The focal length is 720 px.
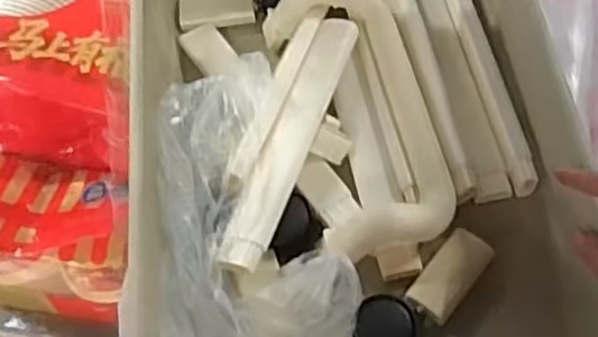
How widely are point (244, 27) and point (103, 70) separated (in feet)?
0.457

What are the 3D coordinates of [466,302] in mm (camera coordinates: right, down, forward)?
(130, 104, 558)

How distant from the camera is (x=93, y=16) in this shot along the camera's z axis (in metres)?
0.720

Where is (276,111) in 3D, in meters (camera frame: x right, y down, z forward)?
(-0.018, -0.047, 0.597)

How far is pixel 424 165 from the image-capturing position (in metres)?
0.571

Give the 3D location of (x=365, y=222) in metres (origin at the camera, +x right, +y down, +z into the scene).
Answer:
(0.048, 0.040, 0.525)

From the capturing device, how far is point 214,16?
2.266 ft

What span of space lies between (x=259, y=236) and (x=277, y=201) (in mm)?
31

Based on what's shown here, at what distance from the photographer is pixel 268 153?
56.9 cm

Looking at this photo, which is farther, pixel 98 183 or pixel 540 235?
pixel 98 183

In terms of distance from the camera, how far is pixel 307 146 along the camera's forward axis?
581 millimetres

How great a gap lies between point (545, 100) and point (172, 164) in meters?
0.293

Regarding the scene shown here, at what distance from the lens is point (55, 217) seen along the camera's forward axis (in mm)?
717

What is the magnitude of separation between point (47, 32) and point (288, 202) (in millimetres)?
322

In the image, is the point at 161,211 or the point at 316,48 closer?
the point at 161,211

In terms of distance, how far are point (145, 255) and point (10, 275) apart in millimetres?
308

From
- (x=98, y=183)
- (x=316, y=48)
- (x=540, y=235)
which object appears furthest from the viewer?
(x=98, y=183)

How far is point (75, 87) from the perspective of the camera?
672 millimetres

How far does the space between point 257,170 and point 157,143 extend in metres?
0.081

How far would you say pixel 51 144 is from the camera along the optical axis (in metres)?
0.734

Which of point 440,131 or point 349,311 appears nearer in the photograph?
point 349,311

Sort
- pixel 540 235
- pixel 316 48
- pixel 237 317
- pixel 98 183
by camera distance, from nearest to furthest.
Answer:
pixel 237 317 → pixel 540 235 → pixel 316 48 → pixel 98 183

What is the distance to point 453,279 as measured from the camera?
1.767 feet
